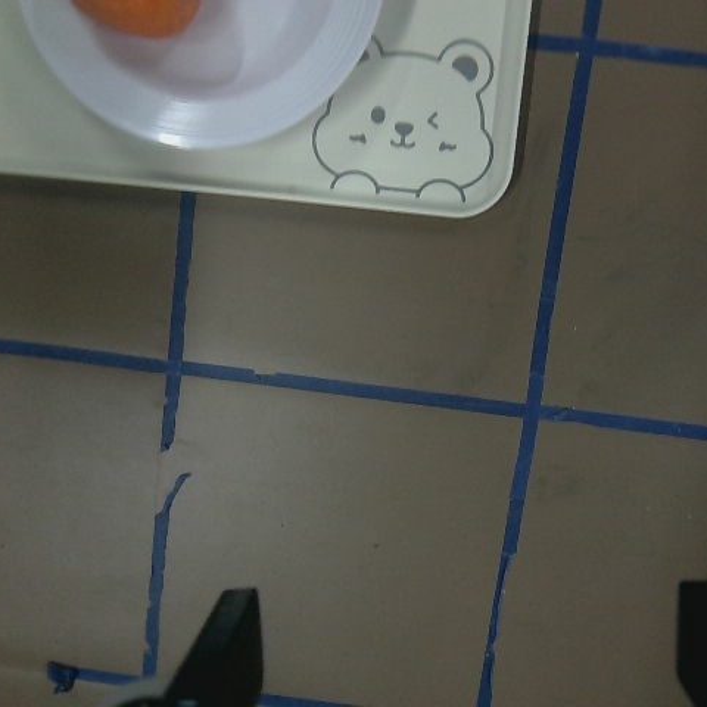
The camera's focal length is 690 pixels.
In the tool frame, the up-or-down offset from the tool line to the plate at pixel (255, 65) is 8 in up.
